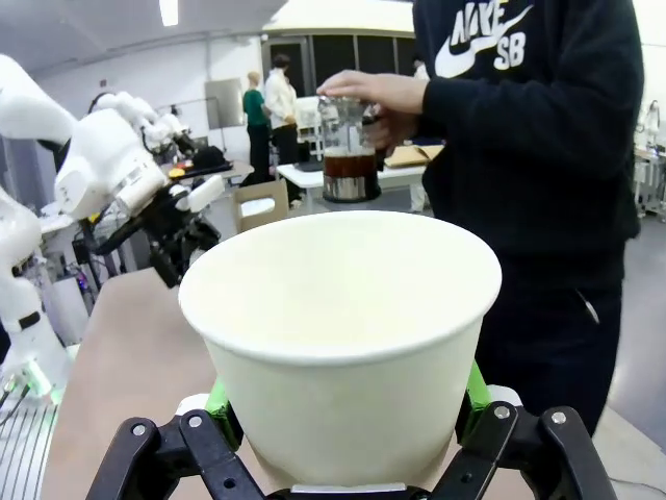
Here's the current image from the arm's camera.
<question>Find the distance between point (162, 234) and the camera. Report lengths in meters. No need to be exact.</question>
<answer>0.53 meters</answer>
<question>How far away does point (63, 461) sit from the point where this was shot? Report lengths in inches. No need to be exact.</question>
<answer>14 inches</answer>
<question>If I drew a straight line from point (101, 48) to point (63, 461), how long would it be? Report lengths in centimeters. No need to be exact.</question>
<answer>616 centimeters</answer>
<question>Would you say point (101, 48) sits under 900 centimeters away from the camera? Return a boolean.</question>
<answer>true</answer>
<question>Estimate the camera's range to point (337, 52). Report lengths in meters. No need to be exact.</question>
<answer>5.96 meters</answer>
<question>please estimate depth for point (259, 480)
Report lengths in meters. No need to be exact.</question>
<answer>0.36 meters</answer>
